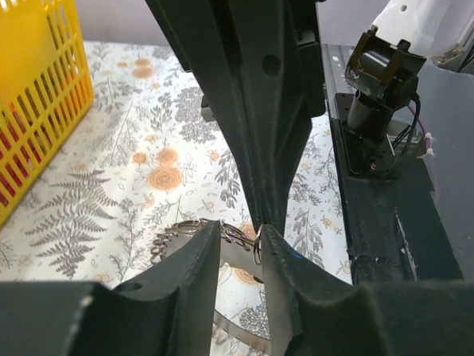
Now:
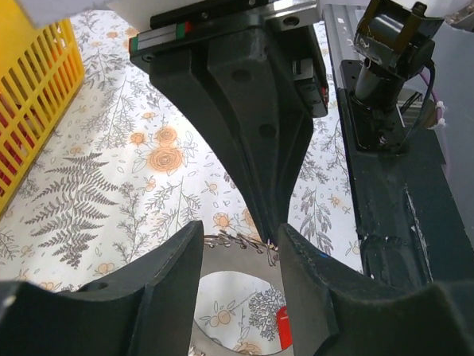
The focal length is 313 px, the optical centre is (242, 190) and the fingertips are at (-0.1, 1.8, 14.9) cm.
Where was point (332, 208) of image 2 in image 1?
[324, 228]
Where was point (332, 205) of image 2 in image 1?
[323, 225]
